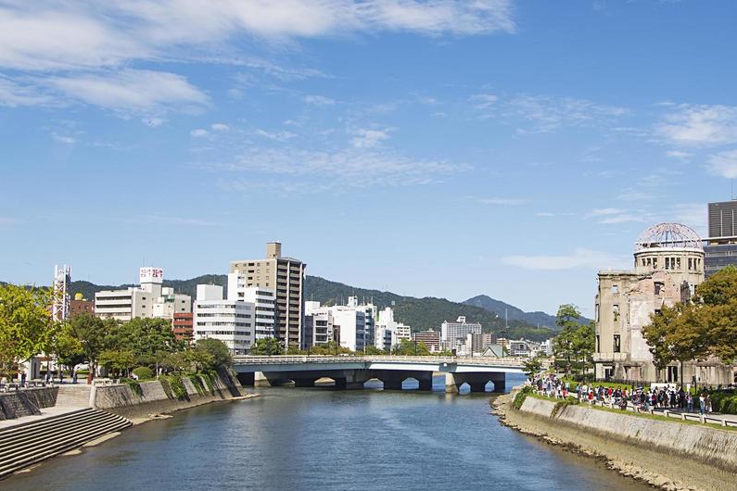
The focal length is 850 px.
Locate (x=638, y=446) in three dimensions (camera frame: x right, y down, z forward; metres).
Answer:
(17.39, 13.02, 52.86)

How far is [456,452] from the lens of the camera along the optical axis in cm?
6077

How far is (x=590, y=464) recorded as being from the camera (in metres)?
55.3

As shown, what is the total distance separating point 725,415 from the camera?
5286cm

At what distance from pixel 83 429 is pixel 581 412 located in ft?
131

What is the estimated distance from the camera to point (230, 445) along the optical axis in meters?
66.4

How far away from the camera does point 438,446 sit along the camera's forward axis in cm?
6490

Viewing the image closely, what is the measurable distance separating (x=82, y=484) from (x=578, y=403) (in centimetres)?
4192

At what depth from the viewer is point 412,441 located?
68.0 m

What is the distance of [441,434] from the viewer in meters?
74.8

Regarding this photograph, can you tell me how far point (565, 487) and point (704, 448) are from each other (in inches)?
308

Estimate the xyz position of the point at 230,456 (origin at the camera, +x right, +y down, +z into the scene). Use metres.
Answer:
(-9.36, 14.56, 59.60)

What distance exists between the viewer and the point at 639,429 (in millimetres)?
54050

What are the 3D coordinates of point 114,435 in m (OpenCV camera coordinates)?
(-21.01, 16.05, 73.83)

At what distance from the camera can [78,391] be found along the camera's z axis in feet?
263

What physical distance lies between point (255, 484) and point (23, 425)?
20.7 meters
